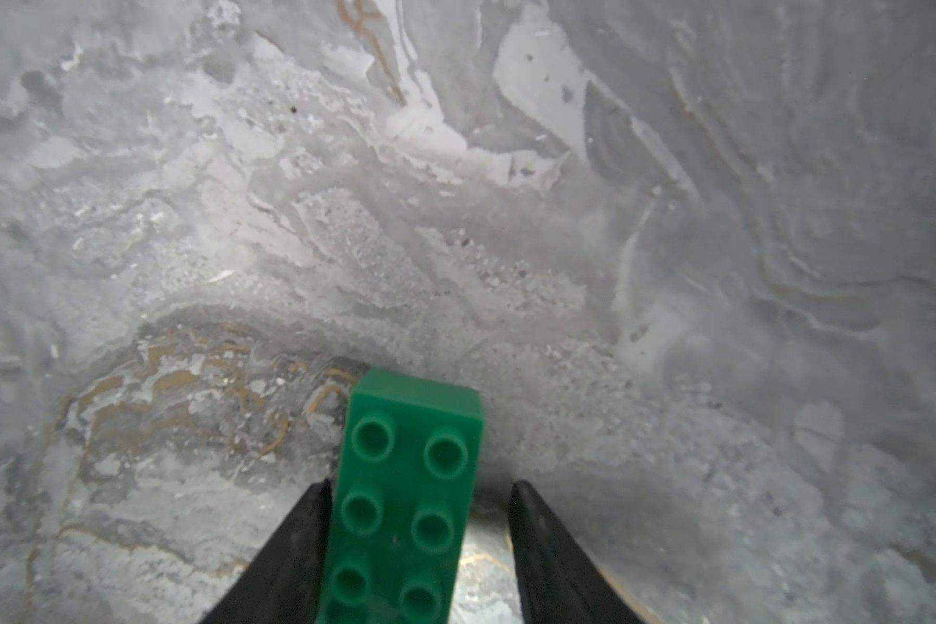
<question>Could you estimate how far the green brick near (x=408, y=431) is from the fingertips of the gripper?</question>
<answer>3.0 cm.</answer>
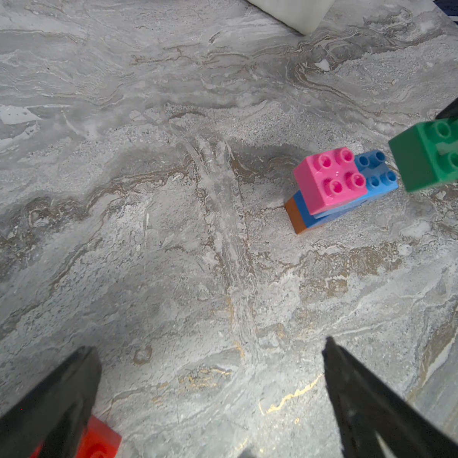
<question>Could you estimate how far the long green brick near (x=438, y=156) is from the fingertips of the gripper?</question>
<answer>15.5 cm.</answer>
